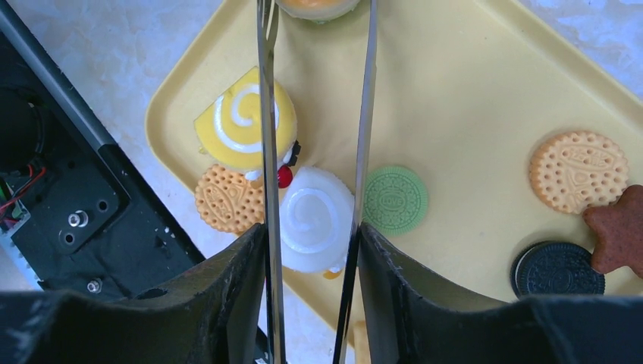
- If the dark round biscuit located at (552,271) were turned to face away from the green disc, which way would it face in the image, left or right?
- right
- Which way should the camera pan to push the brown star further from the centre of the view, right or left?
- left
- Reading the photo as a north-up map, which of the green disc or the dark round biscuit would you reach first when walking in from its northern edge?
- the green disc
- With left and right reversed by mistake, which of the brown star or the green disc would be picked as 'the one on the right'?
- the green disc
